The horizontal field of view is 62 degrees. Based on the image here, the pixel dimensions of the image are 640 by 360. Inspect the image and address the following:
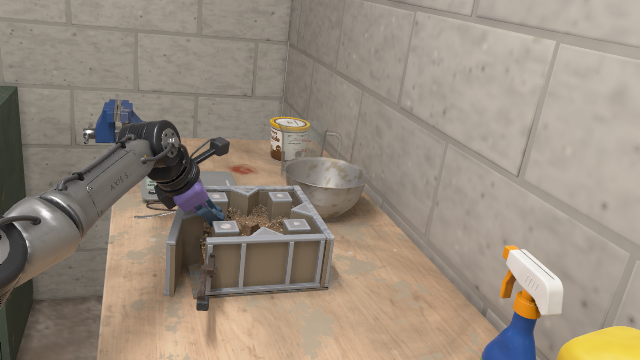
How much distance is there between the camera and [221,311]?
850mm

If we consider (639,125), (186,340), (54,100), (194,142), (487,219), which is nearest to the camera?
(639,125)

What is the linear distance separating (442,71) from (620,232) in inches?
19.67

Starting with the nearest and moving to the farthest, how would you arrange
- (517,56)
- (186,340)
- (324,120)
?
1. (186,340)
2. (517,56)
3. (324,120)

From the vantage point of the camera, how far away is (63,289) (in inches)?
88.61

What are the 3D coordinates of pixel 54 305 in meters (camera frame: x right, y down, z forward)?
(-1.096, 0.518, 2.219)

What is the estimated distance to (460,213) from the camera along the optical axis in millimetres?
1008

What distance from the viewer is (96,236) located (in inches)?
86.94

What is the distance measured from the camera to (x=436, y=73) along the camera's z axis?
1.087 m

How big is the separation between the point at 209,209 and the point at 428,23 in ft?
1.972

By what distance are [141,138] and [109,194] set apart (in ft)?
0.388

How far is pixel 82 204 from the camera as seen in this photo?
0.612m

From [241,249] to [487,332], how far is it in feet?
1.395

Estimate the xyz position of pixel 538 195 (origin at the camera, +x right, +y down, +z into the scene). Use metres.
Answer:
(0.331, 0.023, 0.814)

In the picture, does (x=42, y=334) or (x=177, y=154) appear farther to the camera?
(x=42, y=334)

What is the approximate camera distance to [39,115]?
1.973 m

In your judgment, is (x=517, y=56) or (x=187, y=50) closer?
(x=517, y=56)

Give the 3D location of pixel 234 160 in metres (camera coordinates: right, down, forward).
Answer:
(-0.241, -0.055, 1.517)

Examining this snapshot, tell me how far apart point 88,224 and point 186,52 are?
154.2 cm

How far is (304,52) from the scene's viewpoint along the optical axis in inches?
76.86

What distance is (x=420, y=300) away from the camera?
37.42 inches

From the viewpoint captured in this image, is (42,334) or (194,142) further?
(42,334)

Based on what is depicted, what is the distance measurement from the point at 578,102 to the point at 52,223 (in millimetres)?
677
